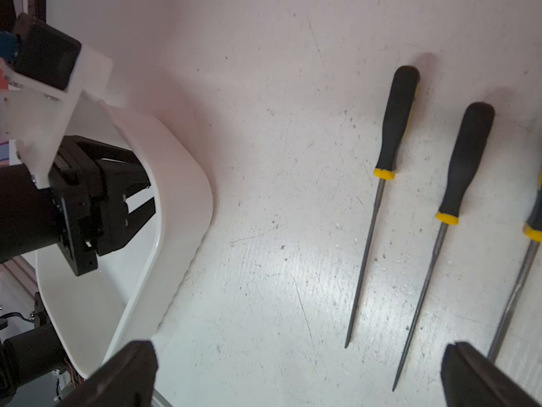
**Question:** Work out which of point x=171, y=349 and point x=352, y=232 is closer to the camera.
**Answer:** Point x=352, y=232.

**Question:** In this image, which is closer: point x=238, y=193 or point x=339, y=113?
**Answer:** Point x=339, y=113.

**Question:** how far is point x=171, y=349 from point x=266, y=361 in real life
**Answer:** 14 cm.

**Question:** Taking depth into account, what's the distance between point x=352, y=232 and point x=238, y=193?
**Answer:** 11 cm.

